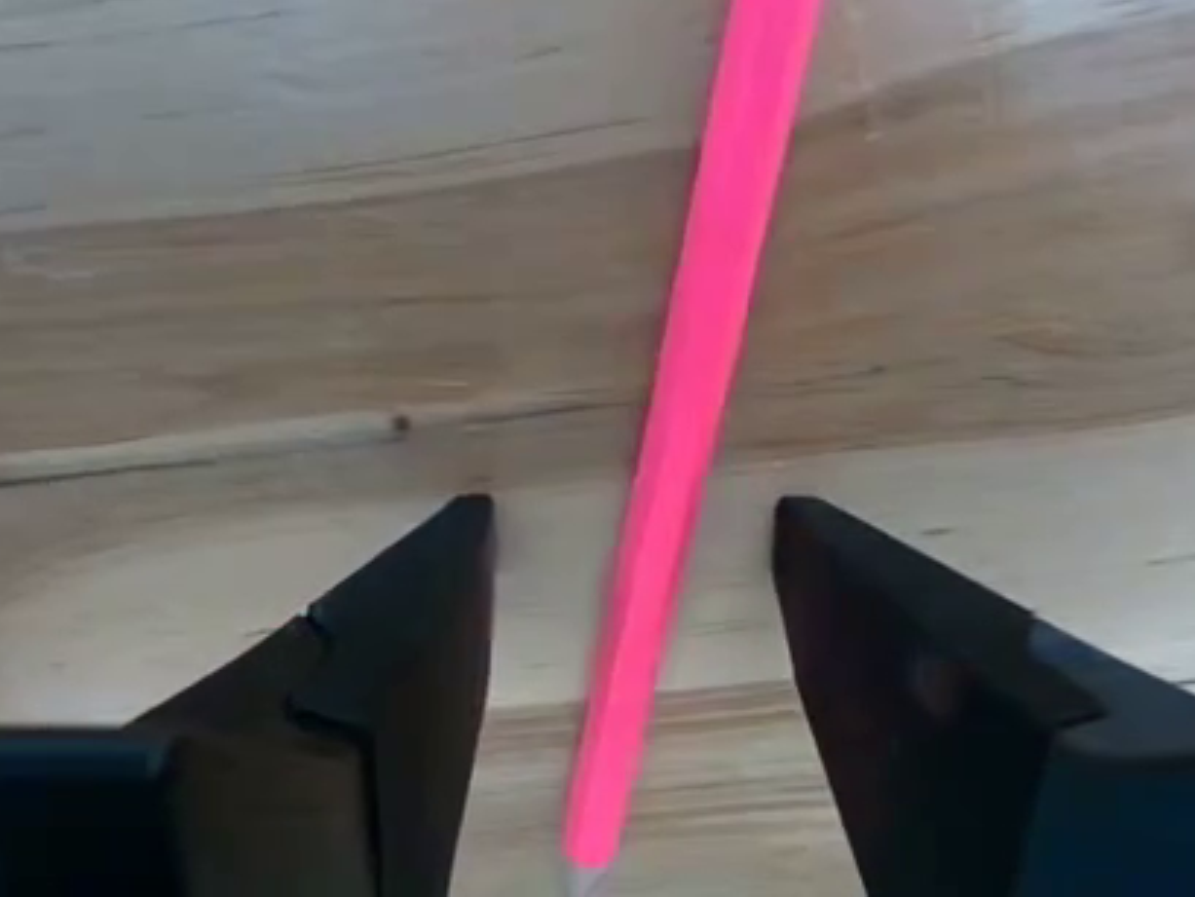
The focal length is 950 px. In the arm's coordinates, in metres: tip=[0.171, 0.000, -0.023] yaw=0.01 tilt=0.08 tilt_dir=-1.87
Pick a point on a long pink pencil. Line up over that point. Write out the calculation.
Long pink pencil: pixel (603, 764)
Where the gripper would land: (654, 545)
Gap right in the image ≈ -0.006 m
Gap up in the image ≈ -0.031 m
Image right, in the arm's axes = (cos(yaw), sin(yaw)) = (cos(0.01), sin(0.01)) = (1.000, 0.010)
Image up, in the arm's axes = (-sin(yaw), cos(yaw)) = (-0.010, 1.000)
Move = gap right * image right + gap up * image up = -0.006 * (1.000, 0.010) + (-0.031) * (-0.010, 1.000) = (-0.006, -0.031) m
Goal = tip + move = (0.171, 0.000) + (-0.006, -0.031) = (0.165, -0.031) m
Length of the move = sqrt((-0.006)^2 + (-0.031)^2) = 0.032 m
Already lined up (within 0.02 m)? 0.032 >= 0.02, so no
